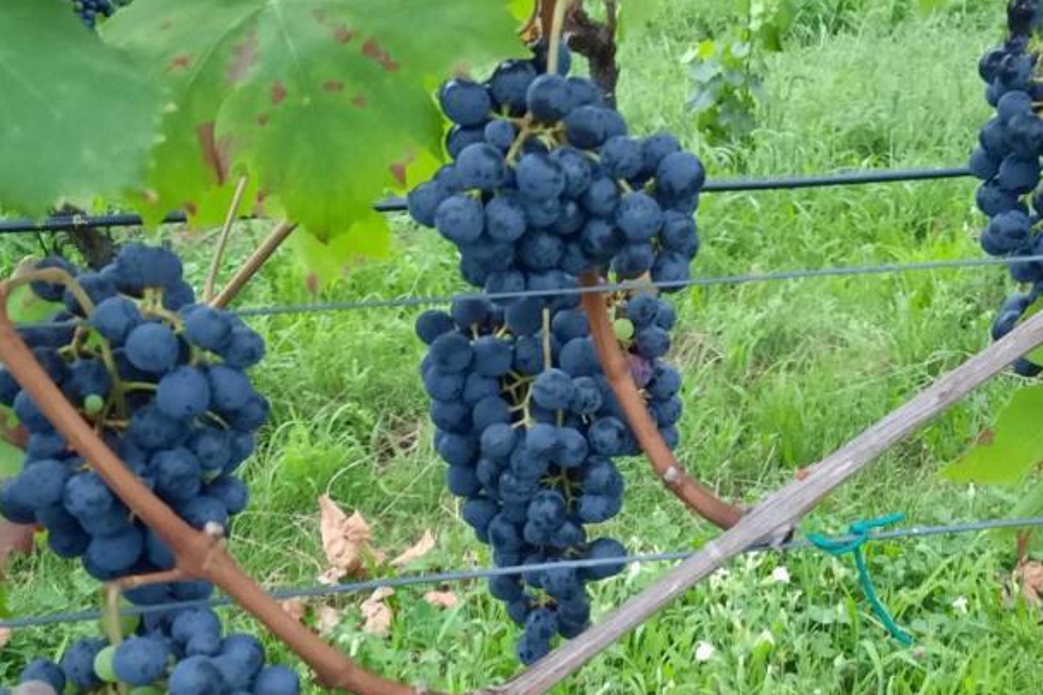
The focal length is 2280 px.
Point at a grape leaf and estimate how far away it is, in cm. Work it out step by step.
Location: (314, 57)
Edge pixels: (124, 49), (517, 45)
Size in pixels = sqrt((517 - 124)**2 + (49 - 45)**2) = 393 px
True size ~ 12.1 cm
Depth = focal length * true size / size in pixels = 2280 * 12.1 / 393 = 70.2 cm
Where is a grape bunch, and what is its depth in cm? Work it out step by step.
Location: (532, 320)
Edge pixels: (532, 659), (558, 73)
Size in pixels = sqrt((558 - 532)**2 + (659 - 73)**2) = 587 px
True size ~ 19.1 cm
Depth = focal length * true size / size in pixels = 2280 * 19.1 / 587 = 74.2 cm
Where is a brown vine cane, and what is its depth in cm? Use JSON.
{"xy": [169, 522], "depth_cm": 64.1}
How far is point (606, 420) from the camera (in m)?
0.763
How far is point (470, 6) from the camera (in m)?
0.684
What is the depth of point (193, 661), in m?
0.650
